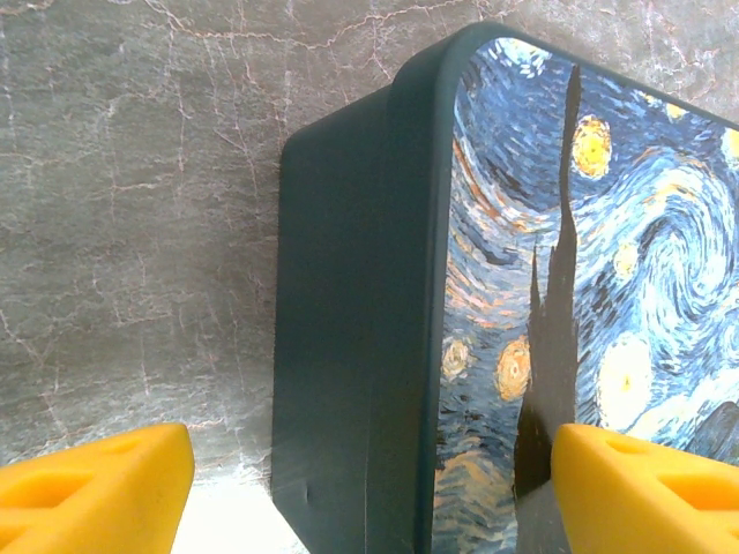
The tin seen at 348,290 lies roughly 3 cm from the fingertips.
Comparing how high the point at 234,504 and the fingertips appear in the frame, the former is lower.
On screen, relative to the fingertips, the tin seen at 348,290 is higher.
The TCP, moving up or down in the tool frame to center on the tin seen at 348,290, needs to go 3 cm up.
